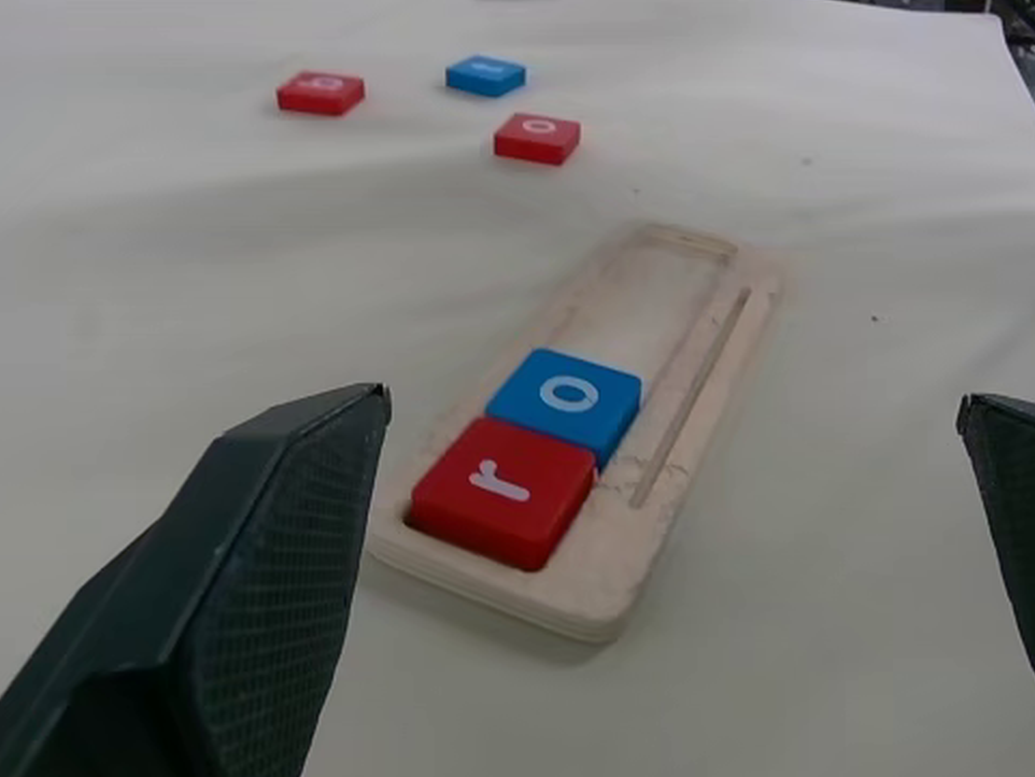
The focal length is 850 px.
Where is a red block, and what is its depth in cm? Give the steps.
Location: (504, 491)
Edges: (434, 465), (573, 517)
Size in the image = sqrt((573 - 434)^2 + (517 - 465)^2) = 148 px
Physical size ≈ 2.9 cm
Depth = focal length * physical size / size in the image = 850 * 2.9 / 148 = 16.7 cm
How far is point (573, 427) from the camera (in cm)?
18.0
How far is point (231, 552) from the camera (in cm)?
6.2
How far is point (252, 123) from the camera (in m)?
0.350
